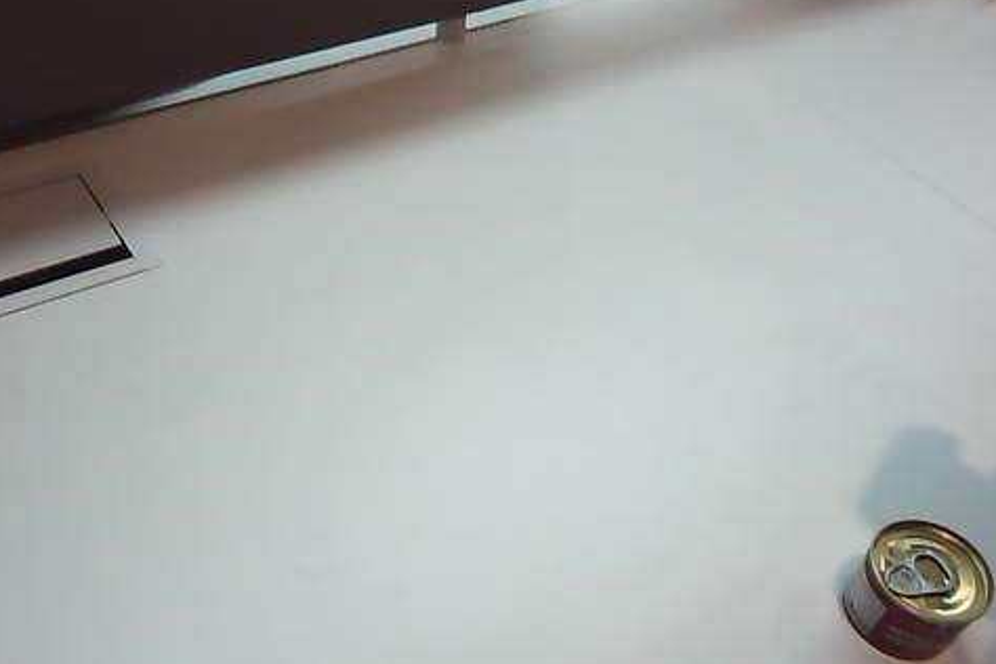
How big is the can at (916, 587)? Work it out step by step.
Physical size ≈ 6.5 cm
Endpoints: (865, 638), (965, 539)
Size in pixels = sqrt((965 - 865)^2 + (638 - 539)^2) = 141 px
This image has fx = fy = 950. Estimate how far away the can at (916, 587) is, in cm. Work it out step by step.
Depth = focal length * physical size / size in pixels = 950 * 6.5 / 141 = 43.8 cm
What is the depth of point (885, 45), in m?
0.834
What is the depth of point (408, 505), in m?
0.479
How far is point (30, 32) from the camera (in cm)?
58.4
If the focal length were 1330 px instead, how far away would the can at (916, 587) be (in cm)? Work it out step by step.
Depth = focal length * physical size / size in pixels = 1330 * 6.5 / 141 = 61.3 cm
